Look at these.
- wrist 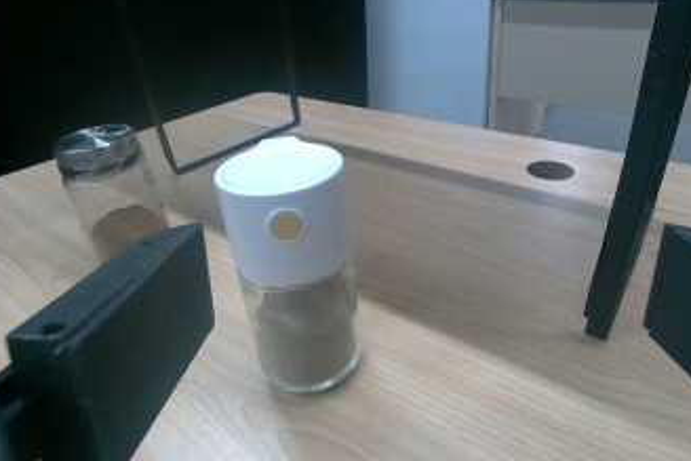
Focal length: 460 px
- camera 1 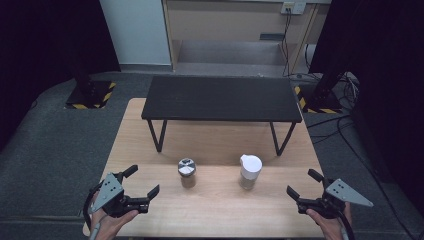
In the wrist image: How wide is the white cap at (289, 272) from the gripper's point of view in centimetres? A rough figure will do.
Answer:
A grasp on the white cap at (289, 272) requires a jaw opening of about 7 cm.
